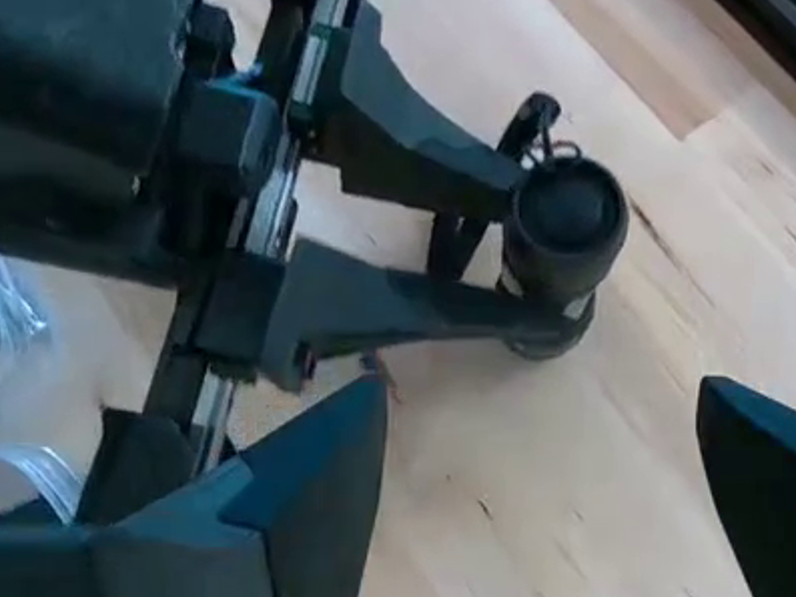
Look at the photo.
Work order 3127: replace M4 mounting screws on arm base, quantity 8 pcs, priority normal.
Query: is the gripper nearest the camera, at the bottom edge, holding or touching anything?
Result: Nothing, its jaws are open
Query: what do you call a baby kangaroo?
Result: A joey
Query: How far ahead, along the approach direction, is the flashlight at 568,225 from the gripper fingers (centimetres)?
Result: 4.1 centimeters.
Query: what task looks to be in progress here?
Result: It looks like one gripper is holding a black cylindrical object near a second open gripper, possibly for a handover.
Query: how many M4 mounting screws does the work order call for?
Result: The work order calls for 8 pcs.
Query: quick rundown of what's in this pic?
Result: Two dark robot grippers over a light wood surface, one with a black cylinder with a cord loop between its fingers and the other open in the foreground.
